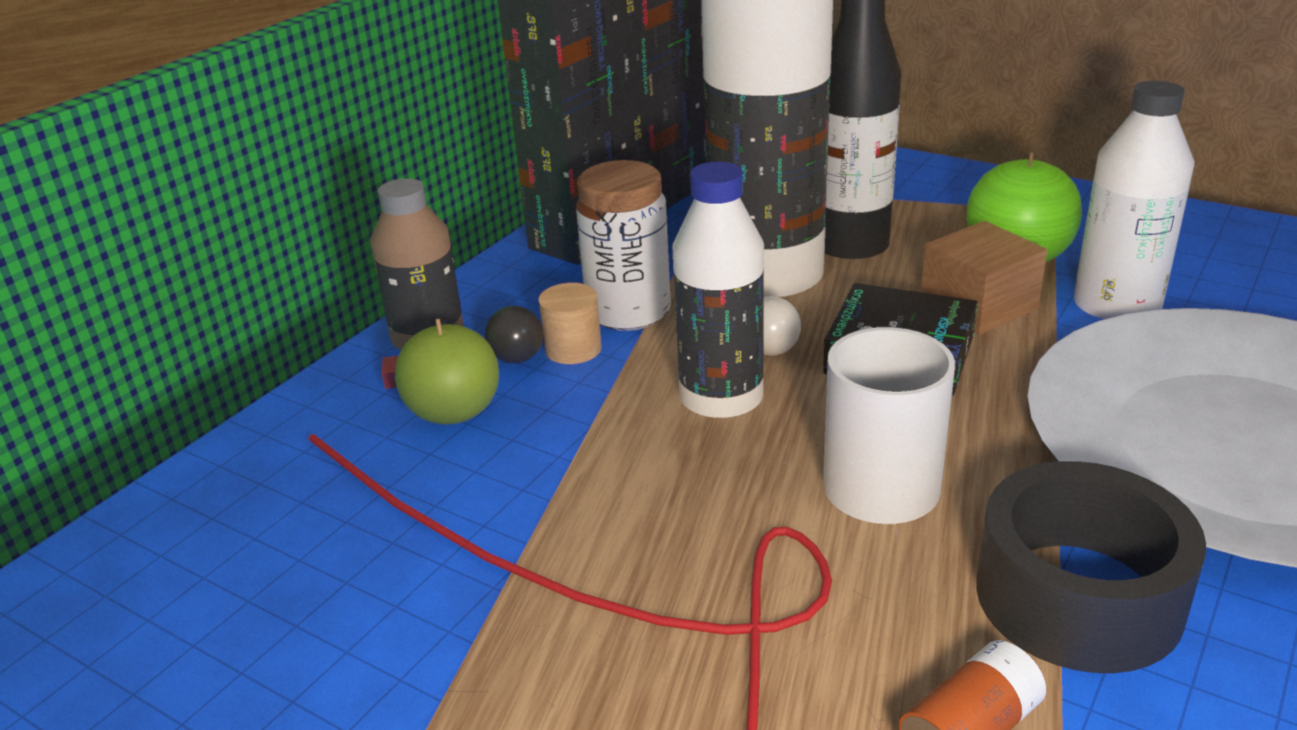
### The spot at pixel 1160,97 — depth? Report lengths in m. Tell me briefly.
Somewhere near 0.724 metres.

### Between the block at 986,272 and the spot at pixel 1189,545, how far is it? Report lengths in m. Tell me briefly.
About 0.272 metres, straight-line.

### What's the depth of the bottle at 413,263 in this frame? Report lengths in m. Answer in a sentence.
It's roughly 0.773 metres from the lens.

### How far away does the block at 986,272 sit from the point where this was shot? Report lengths in m. Answer in a sentence.
It's roughly 0.767 metres from the lens.

